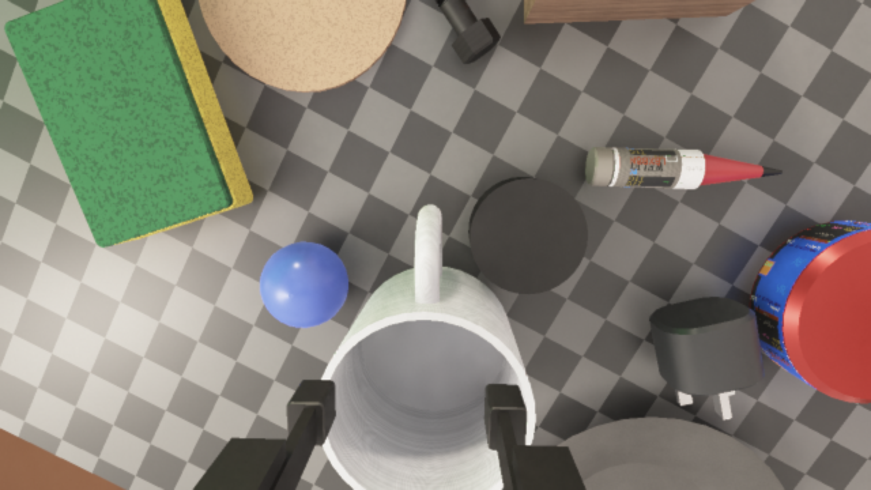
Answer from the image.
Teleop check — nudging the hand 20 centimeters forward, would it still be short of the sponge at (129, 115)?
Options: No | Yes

No

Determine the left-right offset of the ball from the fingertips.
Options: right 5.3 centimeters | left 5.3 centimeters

left 5.3 centimeters

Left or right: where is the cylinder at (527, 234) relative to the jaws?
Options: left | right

right

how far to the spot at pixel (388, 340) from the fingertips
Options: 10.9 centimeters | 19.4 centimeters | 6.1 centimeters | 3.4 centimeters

10.9 centimeters

